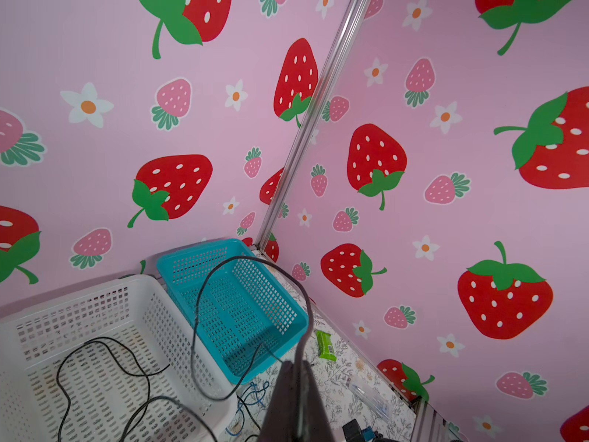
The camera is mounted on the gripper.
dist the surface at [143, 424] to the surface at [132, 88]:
530 mm
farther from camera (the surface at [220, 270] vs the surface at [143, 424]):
the surface at [220, 270]
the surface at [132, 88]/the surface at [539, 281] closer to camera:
the surface at [132, 88]
